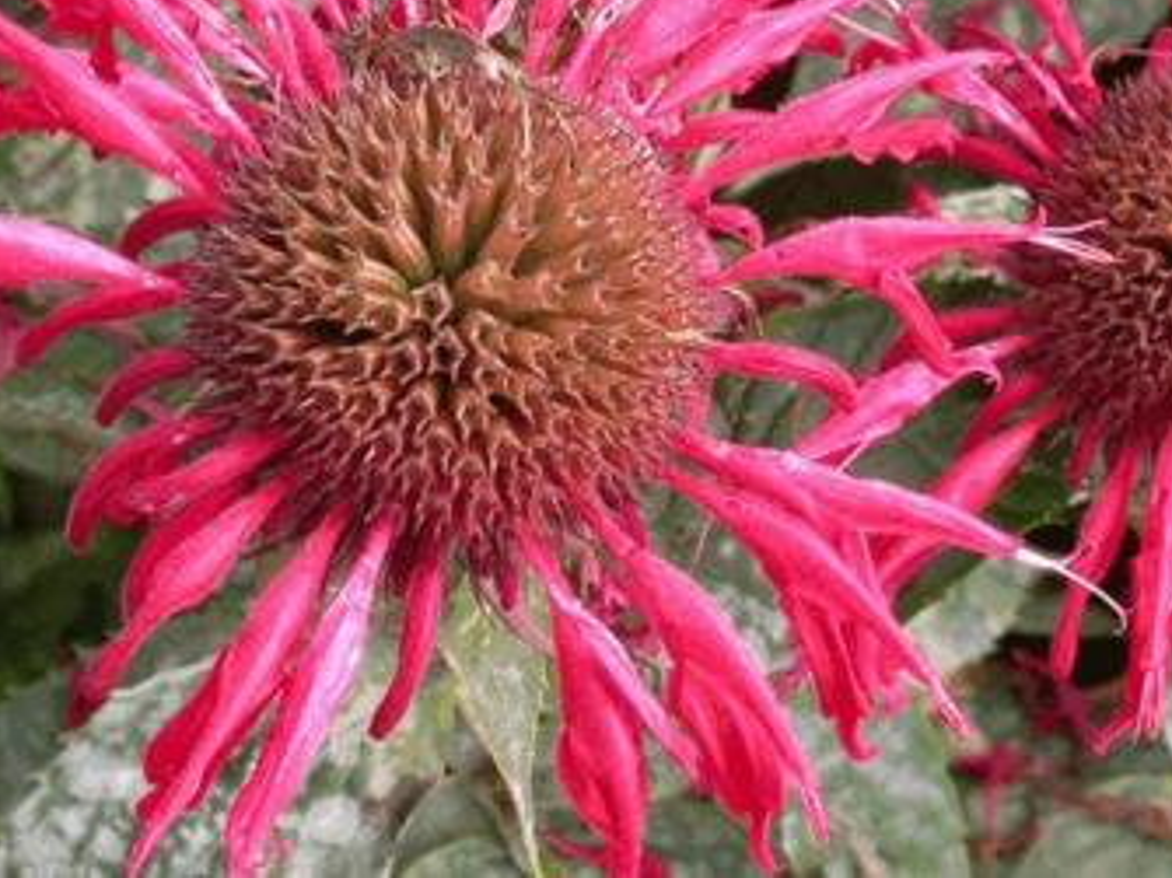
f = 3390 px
Prompt: distance from camera to the pink tubular petal at [848, 498]?
(A) 18 centimetres
(B) 11 centimetres
Response: A

Prompt: what depth is the brown textured dome at [449, 295] at
(A) 18 centimetres
(B) 2 centimetres
(C) 8 centimetres
(D) 4 centimetres
Response: A

Prompt: The brown textured dome at [449, 295] less wide than 5 centimetres?
(A) No
(B) Yes
Response: B

